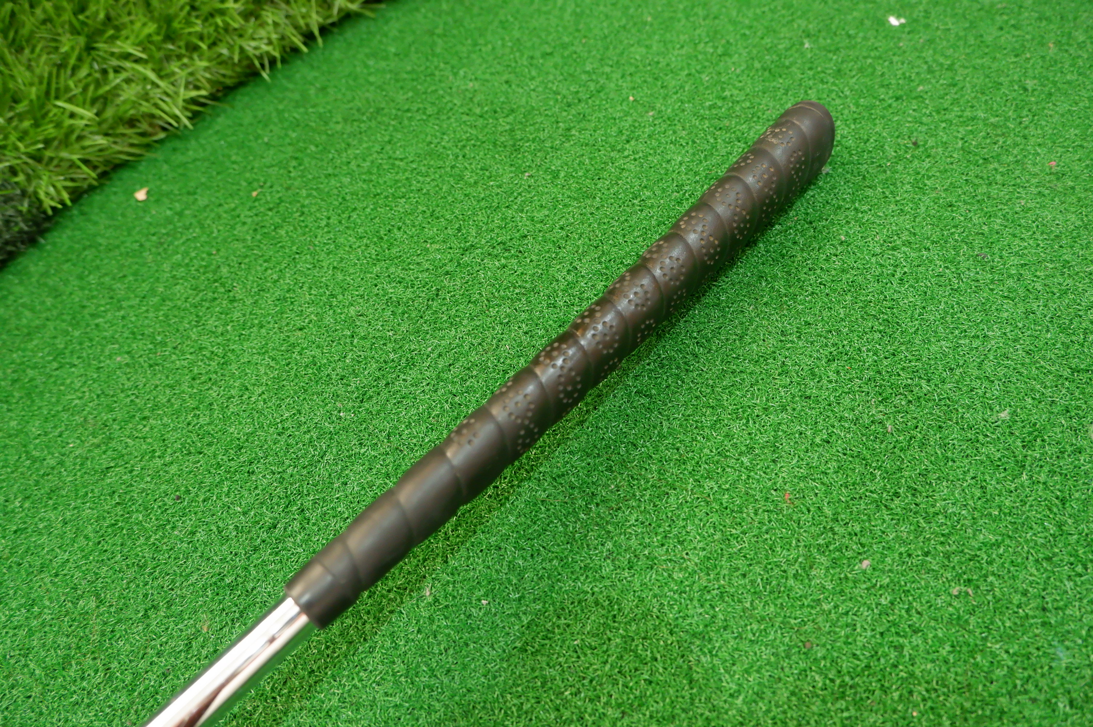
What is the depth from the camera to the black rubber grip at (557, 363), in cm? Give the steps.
Edges: (305, 611), (830, 117)
True span across the view: about 26.3 cm
Span in the image = sqrt((830 - 305)^2 + (611 - 117)^2) = 721 px
Focal length: about 700 px
Distance = focal length * true span / span in the image = 700 * 26.3 / 721 = 25.5 cm
